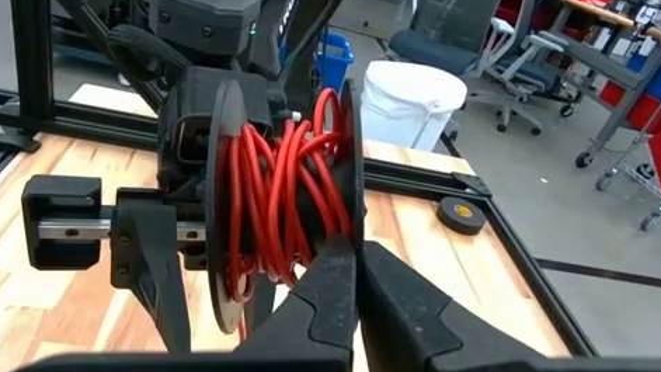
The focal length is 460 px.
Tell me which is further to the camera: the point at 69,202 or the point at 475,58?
the point at 475,58

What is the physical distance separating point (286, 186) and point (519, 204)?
8.850 ft

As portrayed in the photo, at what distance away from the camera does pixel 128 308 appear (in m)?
0.444

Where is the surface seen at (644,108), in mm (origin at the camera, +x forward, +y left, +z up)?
(3086, -2102, 518)

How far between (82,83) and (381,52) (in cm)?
277.1

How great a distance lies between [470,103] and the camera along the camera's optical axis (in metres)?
3.767

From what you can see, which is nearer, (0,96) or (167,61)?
(167,61)

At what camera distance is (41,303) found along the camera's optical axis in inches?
16.60

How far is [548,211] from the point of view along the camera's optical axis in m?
2.626

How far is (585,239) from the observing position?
2.468 meters

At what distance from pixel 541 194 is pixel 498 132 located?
815mm

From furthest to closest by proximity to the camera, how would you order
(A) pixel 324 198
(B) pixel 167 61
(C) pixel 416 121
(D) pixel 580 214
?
1. (D) pixel 580 214
2. (C) pixel 416 121
3. (B) pixel 167 61
4. (A) pixel 324 198

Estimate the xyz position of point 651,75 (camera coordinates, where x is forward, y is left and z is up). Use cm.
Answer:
(302.0, -210.5, 72.8)

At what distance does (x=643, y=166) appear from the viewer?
3089 mm

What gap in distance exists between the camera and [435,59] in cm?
271.3

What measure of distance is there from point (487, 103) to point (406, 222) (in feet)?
10.521

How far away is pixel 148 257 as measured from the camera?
21.0 cm
